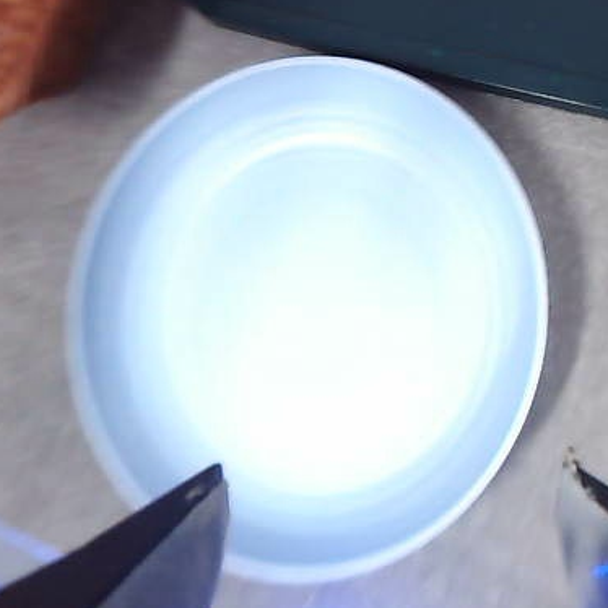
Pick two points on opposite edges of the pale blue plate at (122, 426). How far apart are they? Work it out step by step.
Real span ≈ 19.7 cm
Edges: (108, 181), (510, 451)
Span in pixels = √((510 - 108)² + (451 - 181)²) = 484 px
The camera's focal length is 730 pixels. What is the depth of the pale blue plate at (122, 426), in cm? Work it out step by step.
Depth = focal length · real span / span in pixels = 730 · 19.7 / 484 = 29.7 cm
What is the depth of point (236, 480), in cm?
31.4
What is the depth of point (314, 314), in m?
0.306
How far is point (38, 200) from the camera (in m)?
0.351
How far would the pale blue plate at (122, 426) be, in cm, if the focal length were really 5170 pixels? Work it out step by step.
Depth = focal length · real span / span in pixels = 5170 · 19.7 / 484 = 210.4 cm
